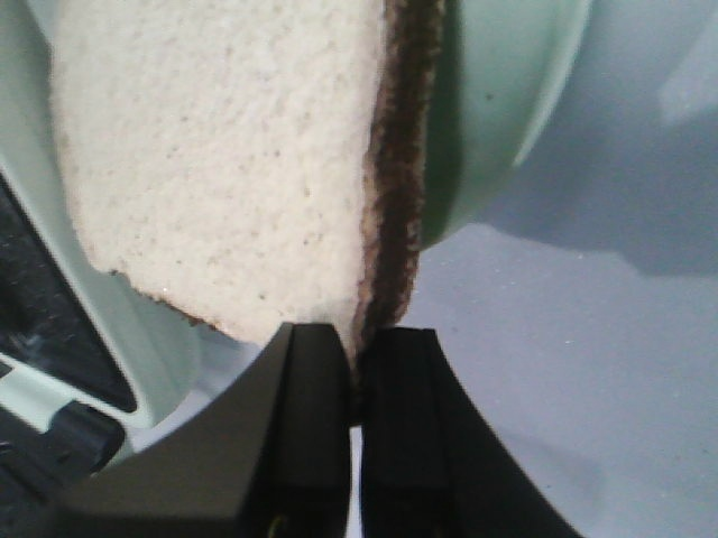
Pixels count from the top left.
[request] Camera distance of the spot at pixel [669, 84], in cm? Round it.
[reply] Roughly 10 cm.
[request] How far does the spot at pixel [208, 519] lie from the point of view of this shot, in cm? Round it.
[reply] The depth is 6 cm.
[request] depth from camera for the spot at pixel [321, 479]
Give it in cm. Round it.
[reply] The depth is 7 cm.
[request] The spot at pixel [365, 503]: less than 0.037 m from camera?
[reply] No
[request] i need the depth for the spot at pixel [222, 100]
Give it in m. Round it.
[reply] The depth is 0.14 m.
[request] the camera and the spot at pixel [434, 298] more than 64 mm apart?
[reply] Yes
